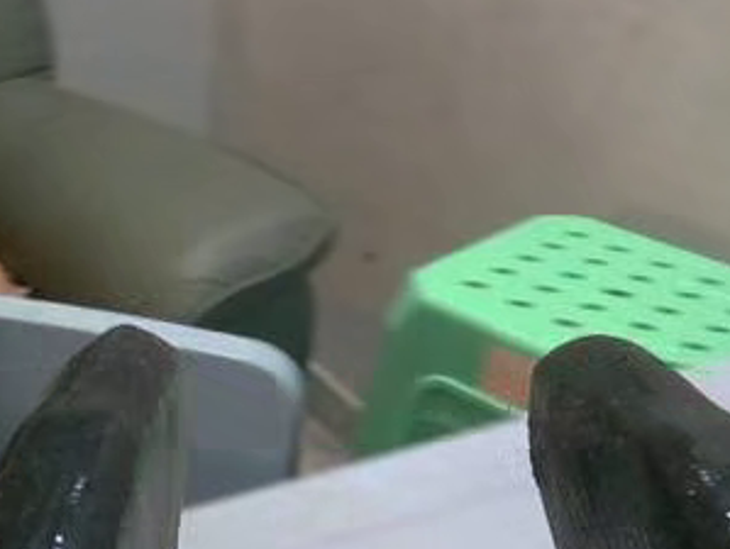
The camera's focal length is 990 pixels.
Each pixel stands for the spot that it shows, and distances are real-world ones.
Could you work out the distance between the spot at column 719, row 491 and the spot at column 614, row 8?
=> ~37.6 inches
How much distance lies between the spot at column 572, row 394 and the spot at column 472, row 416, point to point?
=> They're about 25.7 inches apart.
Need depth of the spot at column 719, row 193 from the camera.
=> Maybe 35.8 inches.
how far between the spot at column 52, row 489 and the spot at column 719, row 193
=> Just about 35.8 inches.
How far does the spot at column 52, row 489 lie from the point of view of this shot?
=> It's 2.6 inches away.
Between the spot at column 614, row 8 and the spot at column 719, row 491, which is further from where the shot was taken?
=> The spot at column 614, row 8 is farther.
